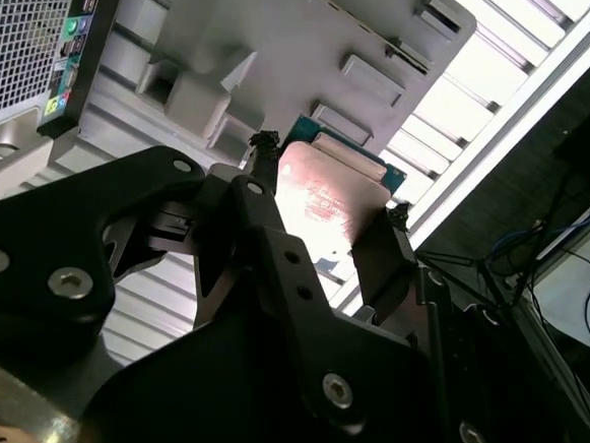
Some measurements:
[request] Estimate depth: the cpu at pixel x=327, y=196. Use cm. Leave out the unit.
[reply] 14.5
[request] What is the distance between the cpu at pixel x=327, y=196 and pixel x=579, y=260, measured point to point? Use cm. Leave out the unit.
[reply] 143.1
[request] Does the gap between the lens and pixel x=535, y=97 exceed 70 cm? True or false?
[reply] false
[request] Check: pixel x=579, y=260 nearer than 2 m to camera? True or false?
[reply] true
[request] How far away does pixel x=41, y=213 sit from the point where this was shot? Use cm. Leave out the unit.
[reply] 7.2
